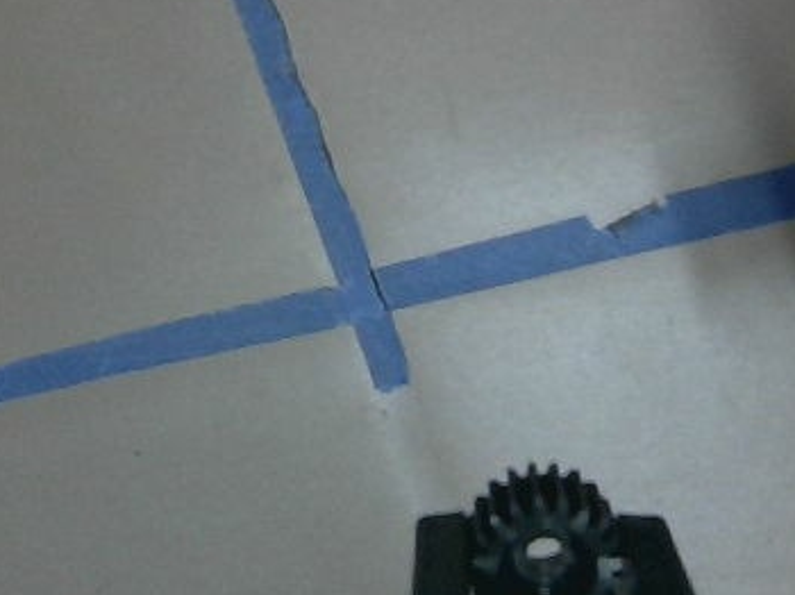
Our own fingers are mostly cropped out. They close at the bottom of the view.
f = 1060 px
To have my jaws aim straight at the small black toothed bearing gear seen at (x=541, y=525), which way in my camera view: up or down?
up
